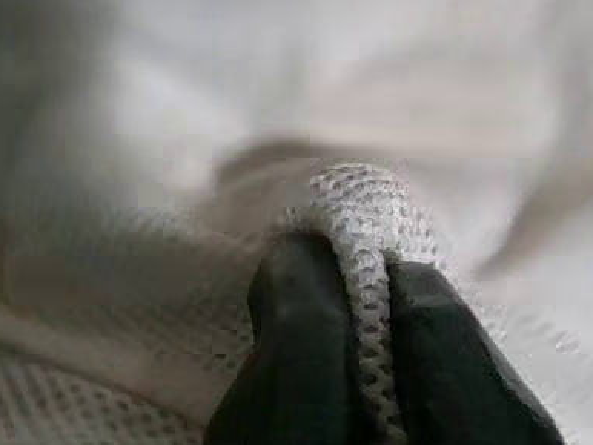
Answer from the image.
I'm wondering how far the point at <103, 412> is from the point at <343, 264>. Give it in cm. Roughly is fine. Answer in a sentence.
Going straight from the point at <343, 264> to the point at <103, 412> covers 4 cm.
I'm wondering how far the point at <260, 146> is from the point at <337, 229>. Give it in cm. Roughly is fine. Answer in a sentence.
Going straight from the point at <337, 229> to the point at <260, 146> covers 4 cm.
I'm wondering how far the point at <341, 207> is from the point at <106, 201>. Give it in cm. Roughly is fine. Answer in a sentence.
Going straight from the point at <106, 201> to the point at <341, 207> covers 4 cm.
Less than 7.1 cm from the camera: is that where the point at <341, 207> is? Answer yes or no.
No.
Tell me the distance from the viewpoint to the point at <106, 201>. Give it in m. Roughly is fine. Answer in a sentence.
Measured from the camera, the point at <106, 201> is 0.10 m away.
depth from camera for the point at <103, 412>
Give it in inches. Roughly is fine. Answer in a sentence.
From the lens, the point at <103, 412> is about 3 in away.
